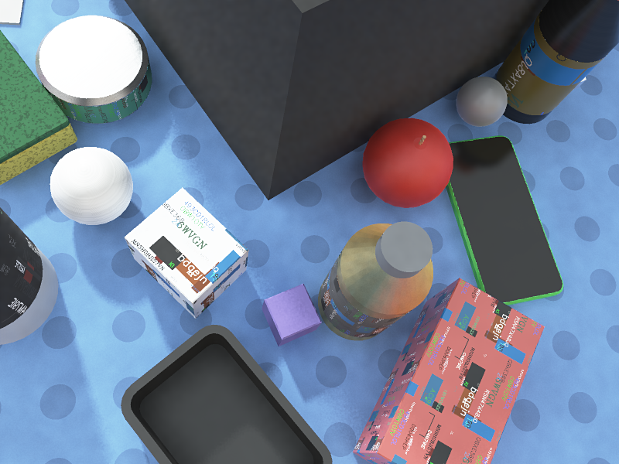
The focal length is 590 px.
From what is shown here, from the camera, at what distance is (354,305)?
0.366 m

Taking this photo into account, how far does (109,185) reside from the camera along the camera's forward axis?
407 millimetres

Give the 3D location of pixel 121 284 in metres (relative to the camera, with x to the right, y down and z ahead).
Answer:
(-0.140, 0.039, 0.434)

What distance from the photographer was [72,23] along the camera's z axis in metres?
0.465

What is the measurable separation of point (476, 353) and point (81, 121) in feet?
1.139

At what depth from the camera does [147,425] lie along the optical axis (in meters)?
0.388

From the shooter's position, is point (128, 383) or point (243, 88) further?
point (128, 383)

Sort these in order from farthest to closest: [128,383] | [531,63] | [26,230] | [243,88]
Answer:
[531,63] > [26,230] > [128,383] > [243,88]

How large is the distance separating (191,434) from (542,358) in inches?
10.76

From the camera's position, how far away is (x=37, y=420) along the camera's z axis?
0.395 meters

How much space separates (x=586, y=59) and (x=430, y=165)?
147 mm

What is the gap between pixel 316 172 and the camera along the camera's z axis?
19.22 inches

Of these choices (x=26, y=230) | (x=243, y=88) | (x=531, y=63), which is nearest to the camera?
(x=243, y=88)

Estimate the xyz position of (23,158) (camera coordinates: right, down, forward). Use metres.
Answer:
(-0.214, -0.055, 0.438)

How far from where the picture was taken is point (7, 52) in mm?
451

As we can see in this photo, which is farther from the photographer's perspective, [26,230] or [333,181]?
[333,181]

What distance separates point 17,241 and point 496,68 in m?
0.436

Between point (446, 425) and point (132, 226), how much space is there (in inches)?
10.55

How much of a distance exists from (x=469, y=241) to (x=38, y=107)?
351mm

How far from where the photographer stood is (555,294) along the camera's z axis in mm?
472

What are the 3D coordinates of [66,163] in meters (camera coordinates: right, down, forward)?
(-0.168, -0.047, 0.405)

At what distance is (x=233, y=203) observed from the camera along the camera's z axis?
0.468 meters
